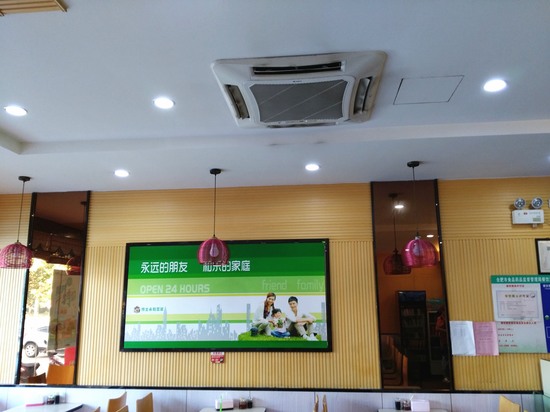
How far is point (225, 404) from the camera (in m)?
4.111
